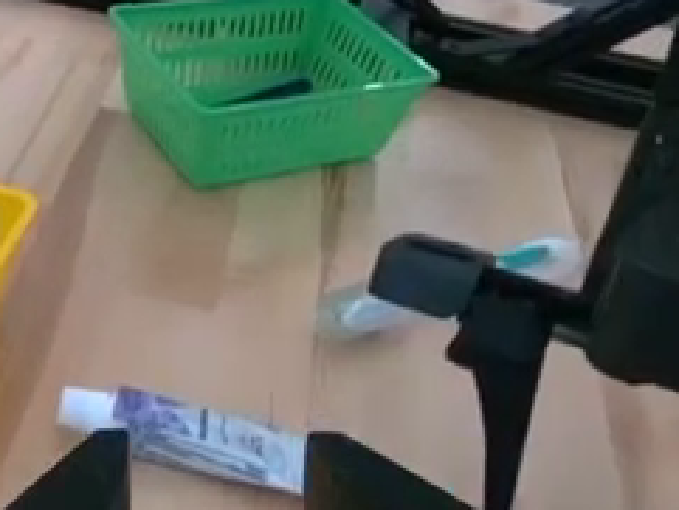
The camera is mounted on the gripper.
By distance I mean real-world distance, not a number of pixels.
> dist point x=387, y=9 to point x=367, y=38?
approximately 110 mm
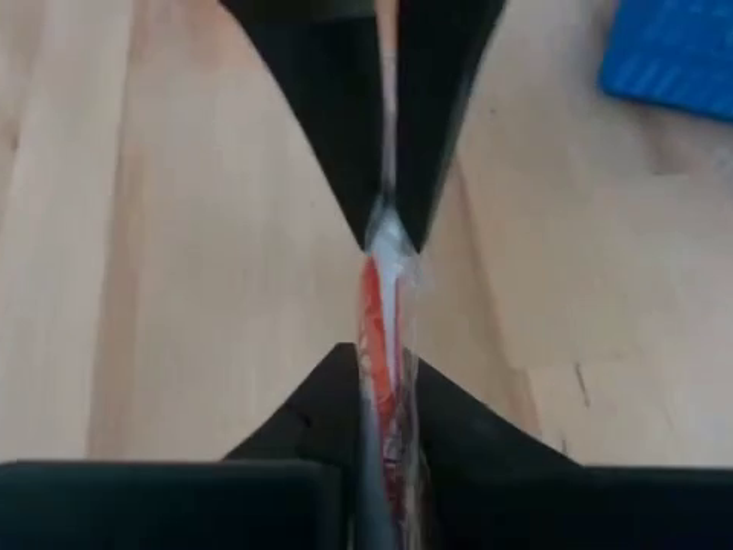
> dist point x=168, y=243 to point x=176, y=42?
approximately 109 mm
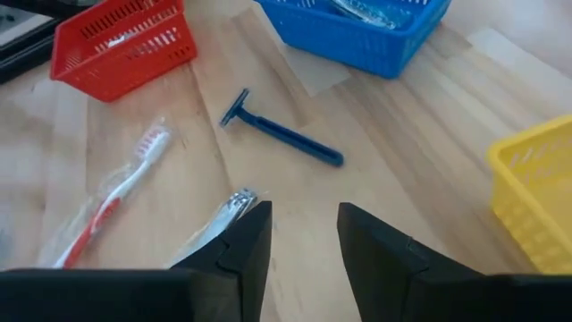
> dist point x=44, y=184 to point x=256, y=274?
approximately 325 mm
